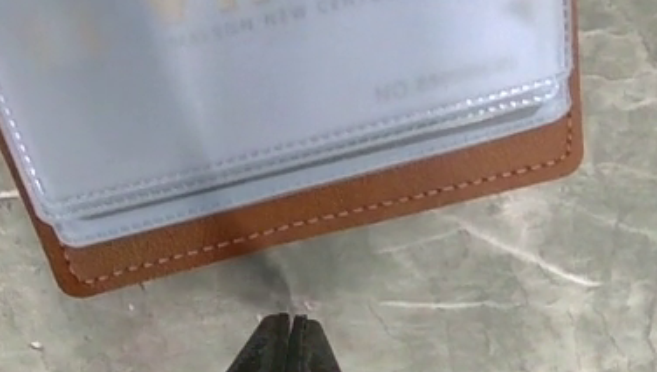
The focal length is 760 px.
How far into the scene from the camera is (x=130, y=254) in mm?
141

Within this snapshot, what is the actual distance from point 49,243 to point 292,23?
0.059m

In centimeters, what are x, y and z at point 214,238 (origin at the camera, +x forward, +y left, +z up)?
(14.2, 2.2, -1.0)

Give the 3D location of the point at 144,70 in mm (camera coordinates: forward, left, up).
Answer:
(121, 29, 18)

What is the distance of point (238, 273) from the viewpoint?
0.500ft

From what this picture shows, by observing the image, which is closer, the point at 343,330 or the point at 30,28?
the point at 30,28

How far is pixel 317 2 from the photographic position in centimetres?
12.2

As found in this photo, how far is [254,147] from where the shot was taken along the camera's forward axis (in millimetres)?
128

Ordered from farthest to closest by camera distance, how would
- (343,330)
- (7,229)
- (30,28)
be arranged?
(343,330)
(7,229)
(30,28)

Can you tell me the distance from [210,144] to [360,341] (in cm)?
6.1

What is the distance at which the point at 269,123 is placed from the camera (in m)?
0.127

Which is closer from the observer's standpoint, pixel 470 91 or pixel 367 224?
pixel 470 91

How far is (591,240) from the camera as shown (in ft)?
0.534

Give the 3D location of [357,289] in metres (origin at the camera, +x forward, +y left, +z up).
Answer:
(0.158, -0.006, -0.022)

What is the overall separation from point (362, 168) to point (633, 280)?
7.6 cm

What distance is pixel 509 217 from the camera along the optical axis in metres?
0.157

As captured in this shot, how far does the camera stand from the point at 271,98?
12.6cm

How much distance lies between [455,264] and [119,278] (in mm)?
69

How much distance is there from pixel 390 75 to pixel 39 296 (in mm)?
81

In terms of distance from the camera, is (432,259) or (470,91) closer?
(470,91)

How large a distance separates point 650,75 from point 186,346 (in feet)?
0.356

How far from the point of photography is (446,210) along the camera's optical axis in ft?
0.506

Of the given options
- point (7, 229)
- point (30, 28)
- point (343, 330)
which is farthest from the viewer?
point (343, 330)
